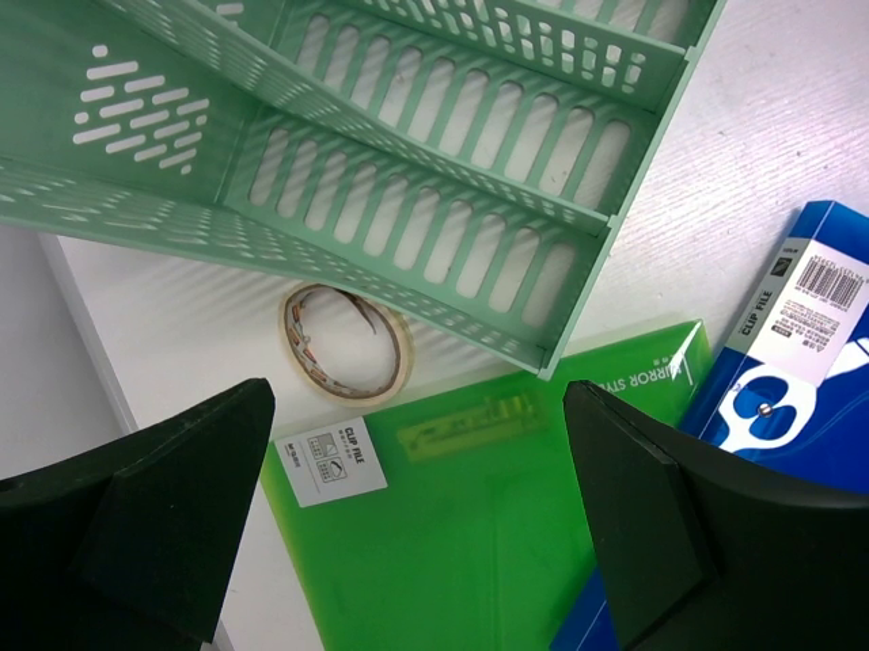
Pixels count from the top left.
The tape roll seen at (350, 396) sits 0.23 meters from the gripper's fingertips.
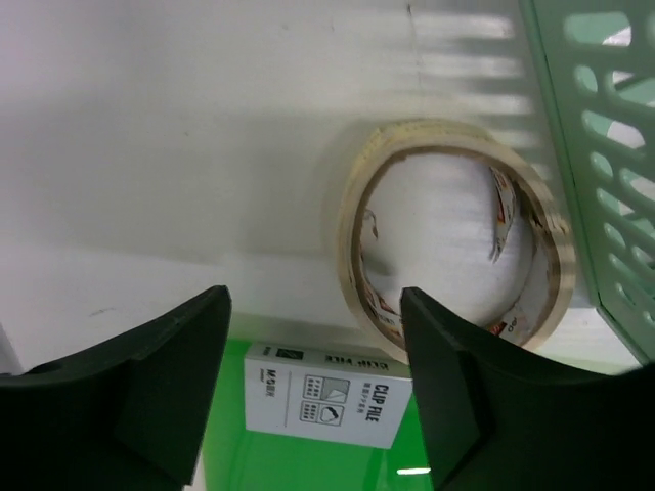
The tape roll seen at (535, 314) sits 0.08 meters from the gripper's fingertips.
